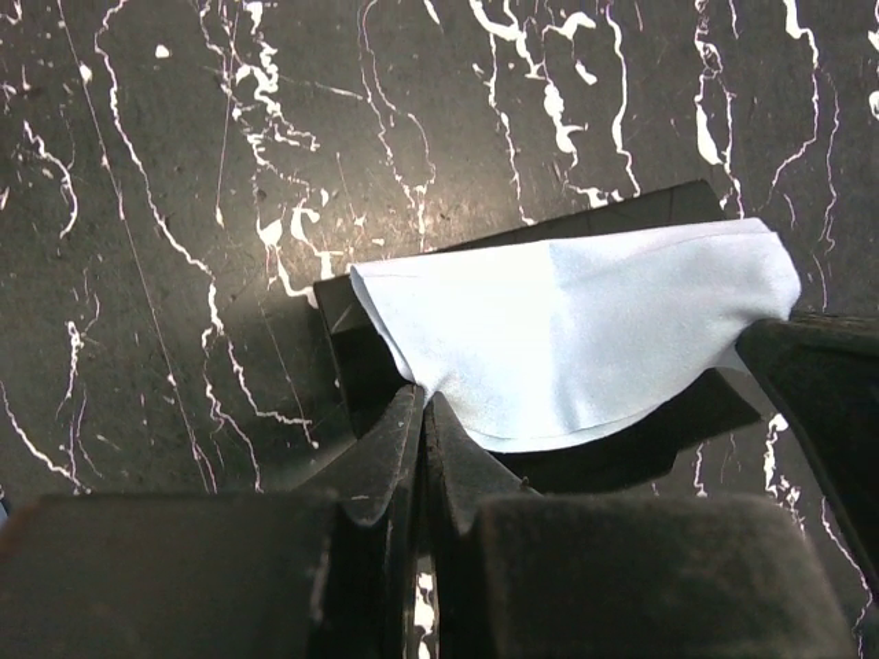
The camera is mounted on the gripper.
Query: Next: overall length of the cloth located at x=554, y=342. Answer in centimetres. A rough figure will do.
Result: 10 centimetres
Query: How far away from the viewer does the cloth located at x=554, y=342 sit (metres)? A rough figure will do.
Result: 0.16 metres
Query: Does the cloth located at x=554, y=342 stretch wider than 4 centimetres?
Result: yep
